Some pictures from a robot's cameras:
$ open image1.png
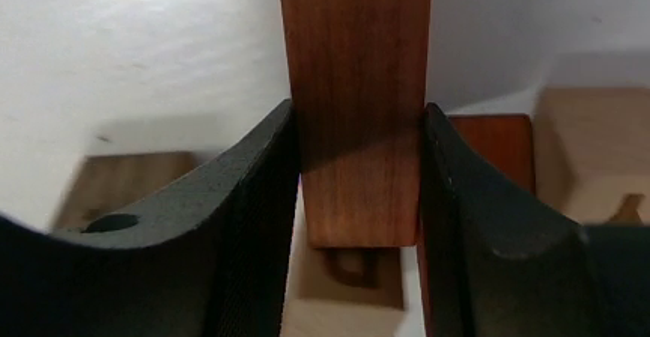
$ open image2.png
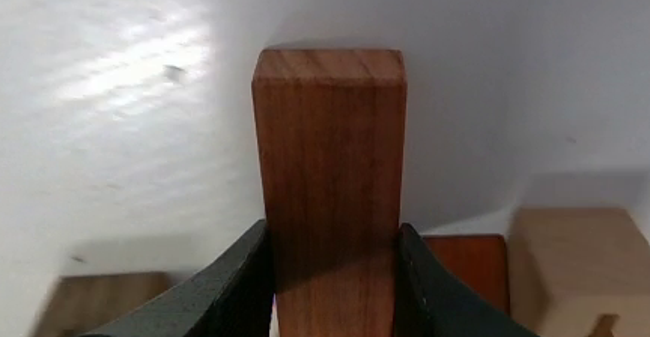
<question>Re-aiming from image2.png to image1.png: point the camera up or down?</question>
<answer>down</answer>
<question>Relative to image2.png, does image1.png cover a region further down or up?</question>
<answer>down</answer>
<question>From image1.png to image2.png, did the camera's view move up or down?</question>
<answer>up</answer>
